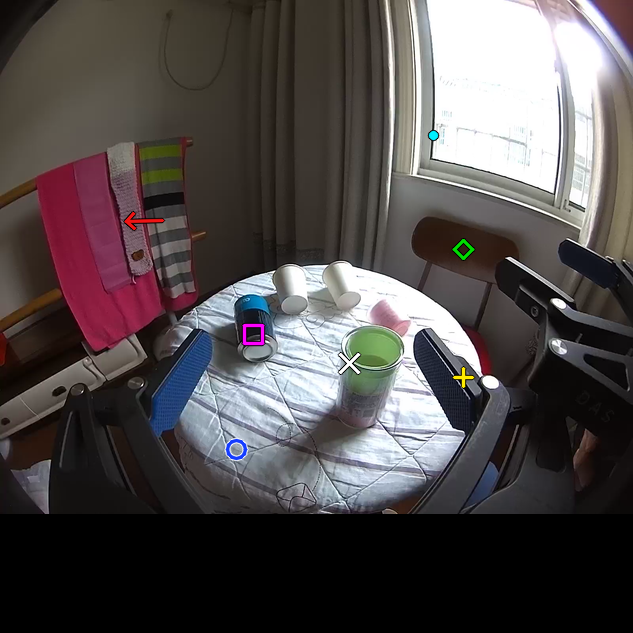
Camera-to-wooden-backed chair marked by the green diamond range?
30 inches or so.
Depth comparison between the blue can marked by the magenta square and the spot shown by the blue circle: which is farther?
My answer is the blue can marked by the magenta square.
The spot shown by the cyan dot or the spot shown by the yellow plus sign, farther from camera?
The spot shown by the cyan dot, I'd say.
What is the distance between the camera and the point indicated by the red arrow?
Maybe 30 inches.
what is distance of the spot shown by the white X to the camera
Depth: 9 inches.
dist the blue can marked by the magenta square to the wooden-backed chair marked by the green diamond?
I'd say 31 inches.
